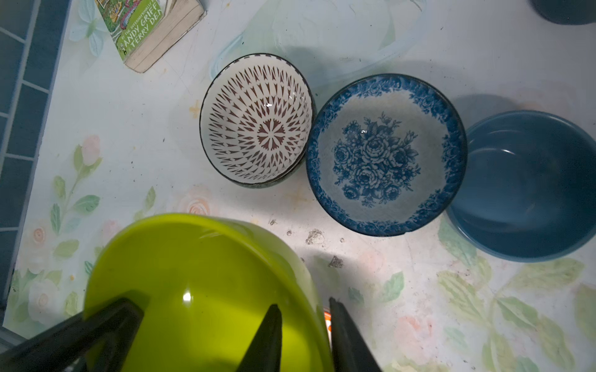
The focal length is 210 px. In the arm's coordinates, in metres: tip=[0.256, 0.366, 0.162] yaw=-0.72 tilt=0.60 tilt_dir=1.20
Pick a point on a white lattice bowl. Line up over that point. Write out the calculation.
White lattice bowl: at (257, 109)
Going straight down, the gripper lands at: (330, 251)
Error right in the image ≈ -0.077 m
Error up in the image ≈ 0.149 m
Image right, in the arm's axes = (cos(yaw), sin(yaw)) = (cos(-0.72), sin(-0.72)) = (0.752, -0.659)
Image up, in the arm's axes = (-sin(yaw), cos(yaw)) = (0.659, 0.752)
Move = error right × image right + error up × image up = -0.077 × (0.752, -0.659) + 0.149 × (0.659, 0.752) = (0.040, 0.163) m
Goal = tip + move = (0.256, 0.366) + (0.040, 0.163) = (0.296, 0.529) m
Distance to move = √(0.040² + 0.163²) = 0.168 m
Lined up before moving (within 0.02 m)? 0.168 ≥ 0.02, so no
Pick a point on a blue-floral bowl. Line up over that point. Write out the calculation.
Blue-floral bowl: at (388, 148)
Going straight down, the gripper lands at: (330, 251)
Error right in the image ≈ 0.058 m
Error up in the image ≈ 0.099 m
Image right, in the arm's axes = (cos(yaw), sin(yaw)) = (cos(-0.72), sin(-0.72)) = (0.752, -0.659)
Image up, in the arm's axes = (-sin(yaw), cos(yaw)) = (0.659, 0.752)
Move = error right × image right + error up × image up = 0.058 × (0.752, -0.659) + 0.099 × (0.659, 0.752) = (0.109, 0.036) m
Goal = tip + move = (0.256, 0.366) + (0.109, 0.036) = (0.365, 0.402) m
Distance to move = √(0.109² + 0.036²) = 0.115 m
Lined up before moving (within 0.02 m)? 0.115 ≥ 0.02, so no
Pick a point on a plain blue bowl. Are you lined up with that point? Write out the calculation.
Plain blue bowl: at (522, 208)
Going straight down, the gripper lands at: (330, 251)
Error right in the image ≈ 0.182 m
Error up in the image ≈ 0.047 m
Image right, in the arm's axes = (cos(yaw), sin(yaw)) = (cos(-0.72), sin(-0.72)) = (0.752, -0.659)
Image up, in the arm's axes = (-sin(yaw), cos(yaw)) = (0.659, 0.752)
Move = error right × image right + error up × image up = 0.182 × (0.752, -0.659) + 0.047 × (0.659, 0.752) = (0.168, -0.085) m
Goal = tip + move = (0.256, 0.366) + (0.168, -0.085) = (0.424, 0.281) m
Distance to move = √(0.168² + (-0.085)²) = 0.188 m
Lined up (within 0.02 m)? 0.188 ≥ 0.02, so no
